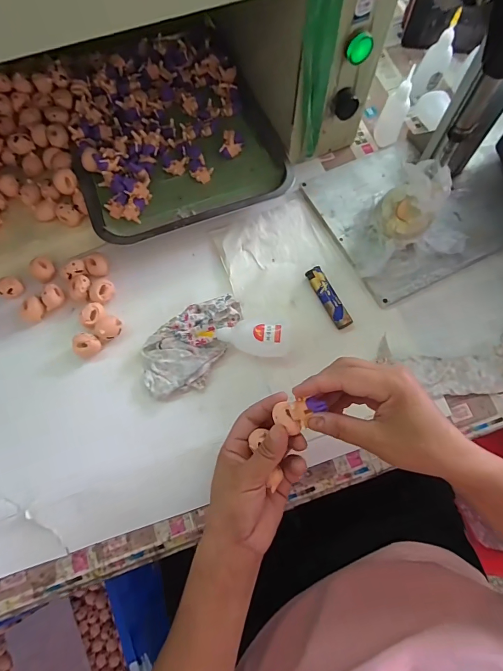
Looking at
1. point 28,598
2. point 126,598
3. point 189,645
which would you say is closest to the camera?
point 189,645

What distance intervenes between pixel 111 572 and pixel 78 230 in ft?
1.268

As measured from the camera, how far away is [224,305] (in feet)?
1.387

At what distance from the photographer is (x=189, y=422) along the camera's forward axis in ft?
1.312

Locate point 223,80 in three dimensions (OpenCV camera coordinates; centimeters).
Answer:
(-4.0, -36.6, 52.6)

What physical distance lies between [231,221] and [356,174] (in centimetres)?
18.6

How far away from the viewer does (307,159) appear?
509 millimetres

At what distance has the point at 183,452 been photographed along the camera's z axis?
0.390 m

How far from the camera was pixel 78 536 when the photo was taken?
0.357 m

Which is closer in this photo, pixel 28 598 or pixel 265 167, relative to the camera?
pixel 28 598

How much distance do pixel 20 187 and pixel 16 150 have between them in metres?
0.056

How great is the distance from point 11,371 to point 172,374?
0.571ft

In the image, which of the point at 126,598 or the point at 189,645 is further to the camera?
the point at 126,598

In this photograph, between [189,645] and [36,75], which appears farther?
[36,75]

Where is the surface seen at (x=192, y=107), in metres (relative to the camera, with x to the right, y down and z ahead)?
(-0.082, -0.319, 0.512)

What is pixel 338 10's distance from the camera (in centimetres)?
34.5

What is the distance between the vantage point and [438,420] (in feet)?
0.903

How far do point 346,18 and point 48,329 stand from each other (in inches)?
17.76

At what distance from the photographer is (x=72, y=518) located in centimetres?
35.9

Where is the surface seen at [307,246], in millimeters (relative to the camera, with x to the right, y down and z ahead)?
(72, -114, 469)

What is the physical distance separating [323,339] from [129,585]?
2.045 feet

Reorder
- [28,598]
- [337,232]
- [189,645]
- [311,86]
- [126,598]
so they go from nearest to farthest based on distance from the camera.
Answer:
1. [189,645]
2. [28,598]
3. [311,86]
4. [337,232]
5. [126,598]

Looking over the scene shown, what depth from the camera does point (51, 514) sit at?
358 mm
